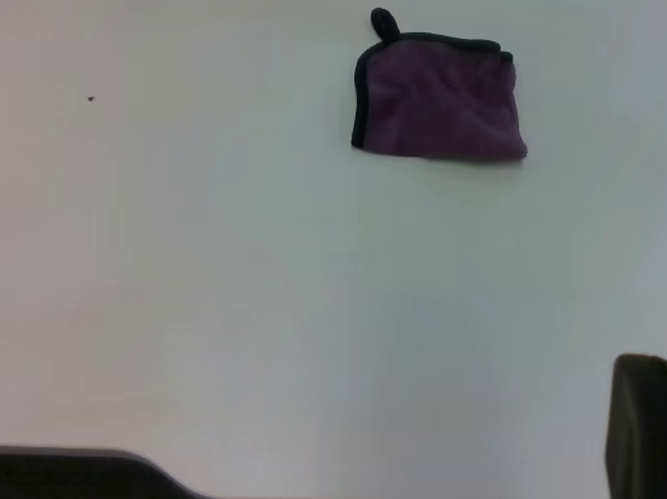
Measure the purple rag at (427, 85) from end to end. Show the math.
True size ≈ 12.1 cm
Edge pixels: (355, 79), (514, 93)
Size in pixels = √((514 − 355)² + (93 − 79)²) = 160 px
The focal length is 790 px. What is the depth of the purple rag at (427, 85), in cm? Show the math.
Distance from the camera = focal length × true size ÷ size in pixels = 790 × 12.1 ÷ 160 = 59.7 cm
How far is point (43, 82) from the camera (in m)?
0.570
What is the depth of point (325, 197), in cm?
54.7
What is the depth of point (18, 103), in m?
0.559
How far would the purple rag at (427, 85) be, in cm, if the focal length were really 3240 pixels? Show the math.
Distance from the camera = focal length × true size ÷ size in pixels = 3240 × 12.1 ÷ 160 = 245.0 cm
